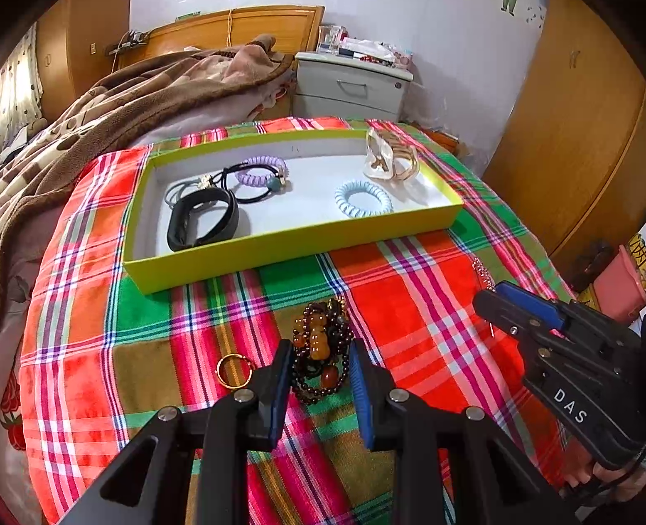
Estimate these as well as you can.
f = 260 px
[request] The plaid cloth at (407, 294) is how far from the camera? Measure in meters.
[reply] 0.174
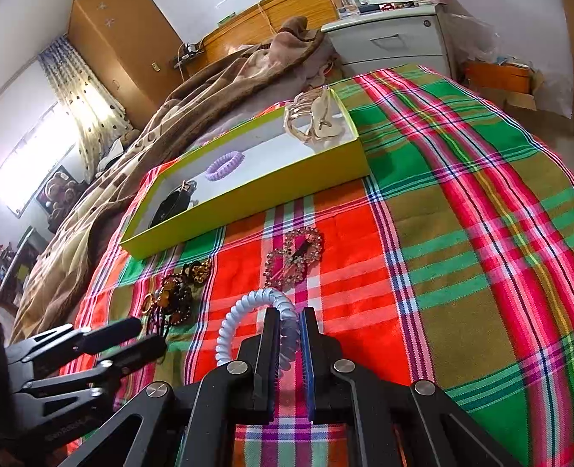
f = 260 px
[request] The rhinestone brooch at (294, 254) is how far from the camera? Measure in meters.
[reply] 0.176
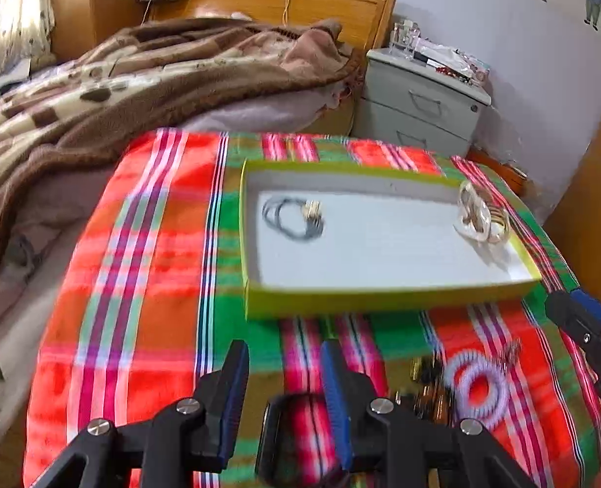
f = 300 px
[request] The shallow yellow-green tray at (391, 297) is how far from the camera? Measure in meters.
[reply] 0.192
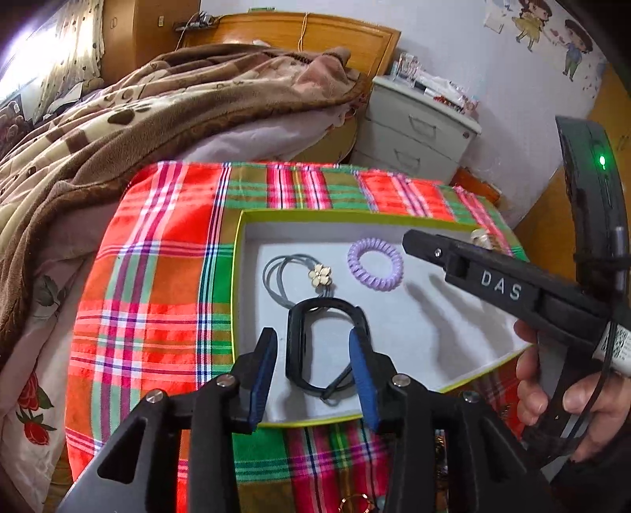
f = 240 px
[request] The black wristband at (315, 347) is how far from the camera? Measure in meters.
[reply] 0.158
